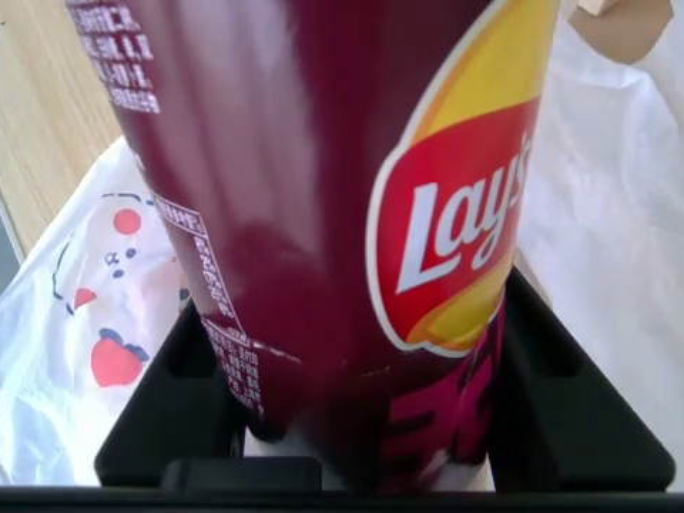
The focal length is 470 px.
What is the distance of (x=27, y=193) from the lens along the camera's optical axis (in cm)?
27.7

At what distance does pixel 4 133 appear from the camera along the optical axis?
298 millimetres

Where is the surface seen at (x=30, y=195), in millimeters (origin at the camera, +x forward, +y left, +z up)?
(277, 194, 38)

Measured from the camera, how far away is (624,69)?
30.2 cm

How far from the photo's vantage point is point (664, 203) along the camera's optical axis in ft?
0.869

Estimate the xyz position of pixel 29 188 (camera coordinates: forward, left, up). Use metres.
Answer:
(0.279, 0.196, 0.042)

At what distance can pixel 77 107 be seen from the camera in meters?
0.303

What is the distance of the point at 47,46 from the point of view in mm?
329

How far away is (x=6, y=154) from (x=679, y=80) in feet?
1.438

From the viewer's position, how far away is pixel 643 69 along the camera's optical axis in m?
0.307

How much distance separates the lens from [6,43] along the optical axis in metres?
0.332

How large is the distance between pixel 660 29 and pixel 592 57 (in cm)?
5.9

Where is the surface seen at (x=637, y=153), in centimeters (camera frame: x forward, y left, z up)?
(27.8, -17.4, 6.1)

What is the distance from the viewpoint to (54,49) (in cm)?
32.7

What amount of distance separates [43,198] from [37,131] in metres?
0.056
